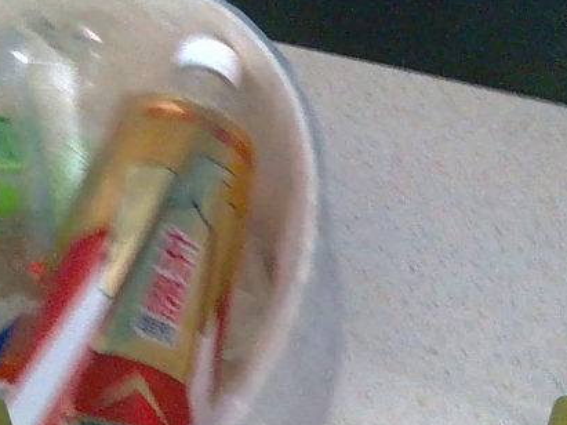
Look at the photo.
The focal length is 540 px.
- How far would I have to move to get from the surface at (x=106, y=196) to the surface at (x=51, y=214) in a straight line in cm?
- 9.7cm
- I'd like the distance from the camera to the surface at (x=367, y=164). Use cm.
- 53.5cm
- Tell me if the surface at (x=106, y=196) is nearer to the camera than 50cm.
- yep
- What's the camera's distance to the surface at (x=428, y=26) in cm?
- 52.7cm
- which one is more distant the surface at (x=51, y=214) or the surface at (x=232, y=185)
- the surface at (x=51, y=214)
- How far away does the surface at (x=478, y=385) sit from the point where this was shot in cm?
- 43.4cm
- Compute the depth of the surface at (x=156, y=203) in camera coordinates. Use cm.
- 18.4cm
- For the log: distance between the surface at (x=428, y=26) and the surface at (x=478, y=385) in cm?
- 33.2cm
